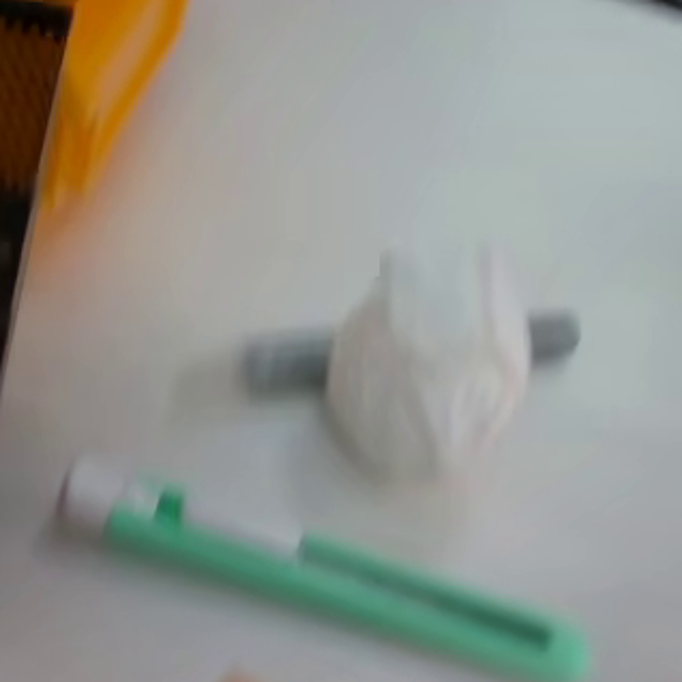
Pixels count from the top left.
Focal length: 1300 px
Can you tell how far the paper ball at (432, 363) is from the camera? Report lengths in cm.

31.7 centimeters or so.

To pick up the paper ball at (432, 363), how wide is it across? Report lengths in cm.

5.1 centimeters

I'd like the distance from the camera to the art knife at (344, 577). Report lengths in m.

0.301 meters, roughly.

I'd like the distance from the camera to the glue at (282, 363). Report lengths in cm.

I'd say 35.4 centimeters.

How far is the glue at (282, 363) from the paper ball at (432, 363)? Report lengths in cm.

The distance is about 5.4 centimeters.

